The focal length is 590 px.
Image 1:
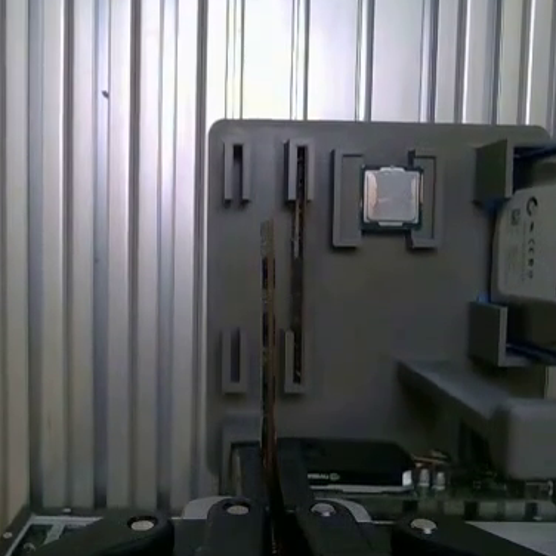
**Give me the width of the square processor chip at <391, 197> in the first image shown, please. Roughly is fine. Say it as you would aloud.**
three centimetres

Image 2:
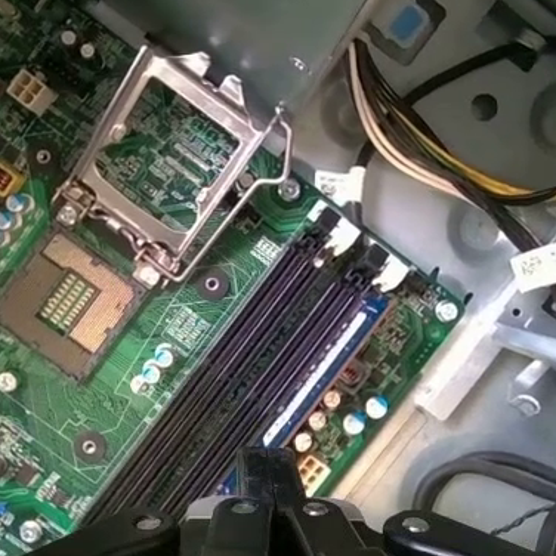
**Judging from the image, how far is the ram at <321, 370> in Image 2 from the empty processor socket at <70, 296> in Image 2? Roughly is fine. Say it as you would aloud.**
nine centimetres

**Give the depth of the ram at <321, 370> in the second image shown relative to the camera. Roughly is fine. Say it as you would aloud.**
nineteen centimetres

